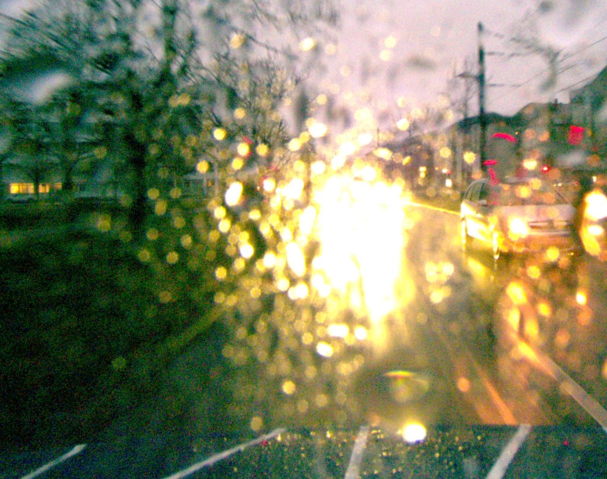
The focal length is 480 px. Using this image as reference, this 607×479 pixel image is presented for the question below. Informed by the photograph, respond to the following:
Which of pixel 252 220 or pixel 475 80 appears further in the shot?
pixel 252 220

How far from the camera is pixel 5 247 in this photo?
14.4 metres

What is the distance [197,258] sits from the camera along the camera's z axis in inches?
443

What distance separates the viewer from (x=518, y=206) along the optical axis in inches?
355

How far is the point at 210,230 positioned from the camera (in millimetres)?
17592

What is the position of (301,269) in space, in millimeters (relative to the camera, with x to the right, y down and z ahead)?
(47, 578, 9803)

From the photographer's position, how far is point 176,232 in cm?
1779

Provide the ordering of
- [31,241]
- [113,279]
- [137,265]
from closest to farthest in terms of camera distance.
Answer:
[113,279]
[137,265]
[31,241]

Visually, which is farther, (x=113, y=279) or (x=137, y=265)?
(x=137, y=265)

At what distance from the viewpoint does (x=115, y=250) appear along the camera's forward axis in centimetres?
1269

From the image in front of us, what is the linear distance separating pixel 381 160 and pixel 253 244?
47209mm

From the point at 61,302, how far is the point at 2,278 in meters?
3.11

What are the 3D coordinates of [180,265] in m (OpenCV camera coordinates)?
(-2.42, 0.49, 10.41)

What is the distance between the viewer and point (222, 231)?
1726 cm

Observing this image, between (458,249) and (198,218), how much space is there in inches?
639

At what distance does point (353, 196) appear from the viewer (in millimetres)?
20117

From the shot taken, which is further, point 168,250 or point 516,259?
point 168,250

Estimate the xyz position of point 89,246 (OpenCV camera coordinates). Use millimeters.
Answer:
(-5703, 115, 14120)

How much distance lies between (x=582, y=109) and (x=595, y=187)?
2622cm

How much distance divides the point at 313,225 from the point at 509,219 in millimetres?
11075

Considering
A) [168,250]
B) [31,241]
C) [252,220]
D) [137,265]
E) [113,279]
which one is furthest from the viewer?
[252,220]

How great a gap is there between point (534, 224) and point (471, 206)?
1.68 m

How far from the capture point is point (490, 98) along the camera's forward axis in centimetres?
2302
